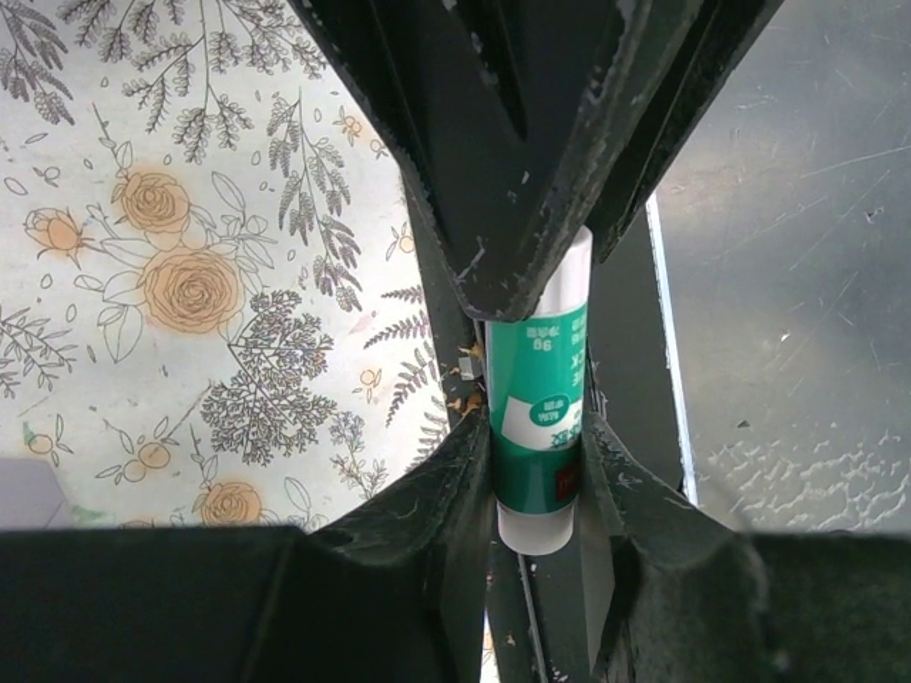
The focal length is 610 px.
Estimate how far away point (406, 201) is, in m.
0.325
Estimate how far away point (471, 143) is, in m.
0.086
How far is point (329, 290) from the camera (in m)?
0.309
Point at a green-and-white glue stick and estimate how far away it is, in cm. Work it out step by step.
Position in the image: (535, 347)
Opposite edges: (489, 388), (583, 393)
Size in the image = √((583 - 489)² + (393 - 388)²) = 94 px
Actual size ≈ 1.8 cm
Depth = focal length × actual size / size in the image = 610 × 1.8 / 94 = 11.7 cm
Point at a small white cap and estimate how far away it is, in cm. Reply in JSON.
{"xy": [535, 534], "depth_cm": 13.1}
